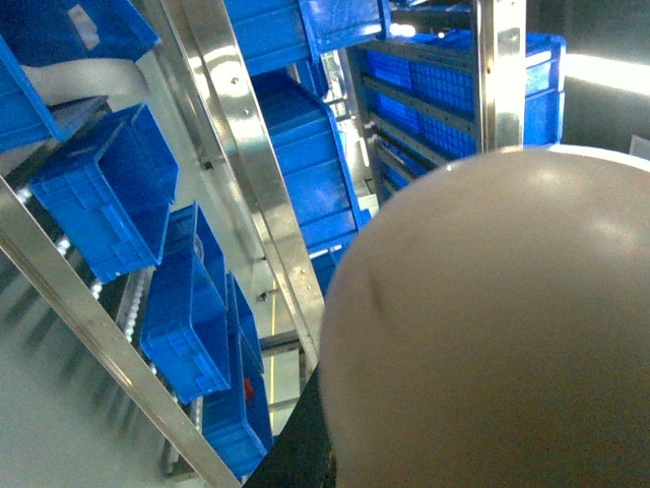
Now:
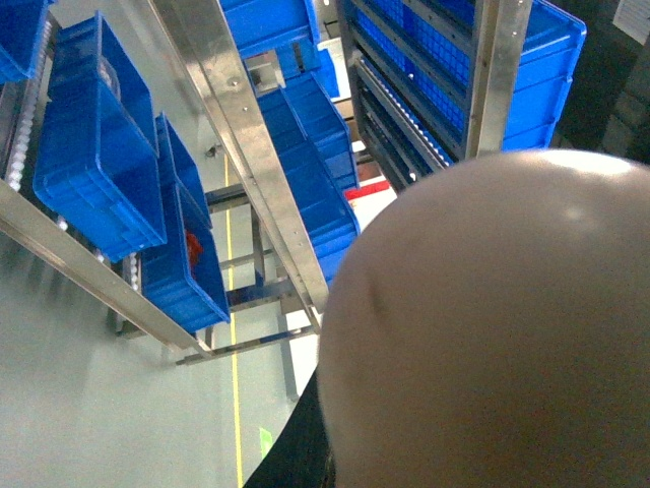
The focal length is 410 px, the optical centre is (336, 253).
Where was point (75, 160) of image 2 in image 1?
[173, 318]
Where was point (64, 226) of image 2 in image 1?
[154, 371]
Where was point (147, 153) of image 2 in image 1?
[219, 307]
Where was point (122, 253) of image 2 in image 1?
[193, 396]
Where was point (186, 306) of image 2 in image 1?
[237, 449]
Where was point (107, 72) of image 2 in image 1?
[197, 245]
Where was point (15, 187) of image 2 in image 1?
[129, 339]
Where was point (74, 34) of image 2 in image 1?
[176, 217]
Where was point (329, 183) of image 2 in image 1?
hidden
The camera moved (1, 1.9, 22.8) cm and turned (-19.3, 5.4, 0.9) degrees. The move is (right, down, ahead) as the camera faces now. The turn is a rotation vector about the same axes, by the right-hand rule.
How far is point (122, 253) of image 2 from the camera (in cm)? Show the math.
Match in image 1: (193, 396)
Lens distortion: small
With the camera's turn undone = (193, 396) rotated by (19.3, -5.4, -0.9) degrees = (159, 257)
Parallax in x = 159 − 122 = 37 px
Pixels from centre = 159 − 336 = -177 px
Depth = (focal length × move right − pixels from centre × move ahead) / parallax = (410 × 1 − (-177) × 22.8) / 37 = (410 − (-4035.6)) / 37 = 4445.6 / 37 = 120.2 cm
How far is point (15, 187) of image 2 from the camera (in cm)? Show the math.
Match in image 1: (129, 339)
Lens distortion: small
With the camera's turn undone = (129, 339) rotated by (19.3, -5.4, -0.9) degrees = (82, 204)
Parallax in x = 82 − 15 = 67 px
Pixels from centre = 82 − 336 = -254 px
Depth = (focal length × move right − pixels from centre × move ahead) / parallax = (410 × 1 − (-254) × 22.8) / 67 = (410 − (-5791.2)) / 67 = 6201.2 / 67 = 92.6 cm
